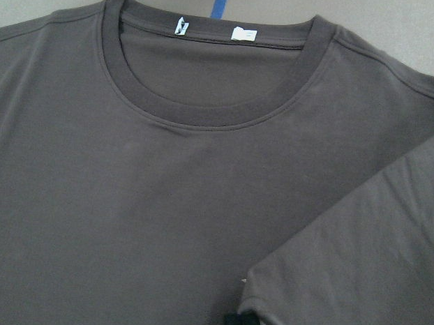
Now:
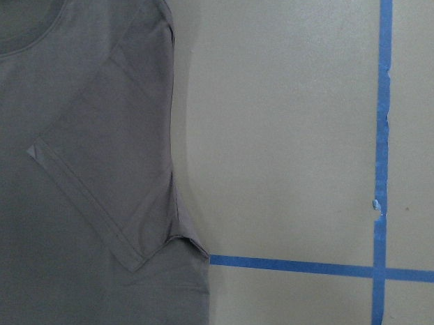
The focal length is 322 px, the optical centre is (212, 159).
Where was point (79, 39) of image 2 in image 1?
[318, 138]
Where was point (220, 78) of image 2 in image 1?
out of view
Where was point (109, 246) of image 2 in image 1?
out of view
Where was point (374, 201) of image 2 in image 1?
out of view
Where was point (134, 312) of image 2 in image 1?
out of view
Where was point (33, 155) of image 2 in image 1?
[202, 292]
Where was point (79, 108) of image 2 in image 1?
[302, 239]
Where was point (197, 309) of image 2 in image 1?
out of view
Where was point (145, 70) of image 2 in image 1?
[428, 212]
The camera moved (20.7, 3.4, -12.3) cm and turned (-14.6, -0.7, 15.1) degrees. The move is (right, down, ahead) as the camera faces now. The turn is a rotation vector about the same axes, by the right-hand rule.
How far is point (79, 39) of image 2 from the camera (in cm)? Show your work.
Match in image 1: (318, 138)
Lens distortion: small
Without the rotation = (318, 138) rotated by (14.6, 0.7, -15.1) degrees = (308, 23)
Disparity in x = 308 - 79 = 229 px
Pixels from centre = 308 - 212 = 96 px
Depth = (focal length * move right - pixels from centre * move ahead) / disparity = (322 * 20.7 - 96 * (-12.3)) / 229 = (6665.4 - (-1180.8)) / 229 = 7846.2 / 229 = 34.3 cm
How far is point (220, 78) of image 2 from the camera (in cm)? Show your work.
Match in image 1: out of view, so can't triangulate
Estimated depth ≈ 31.1 cm
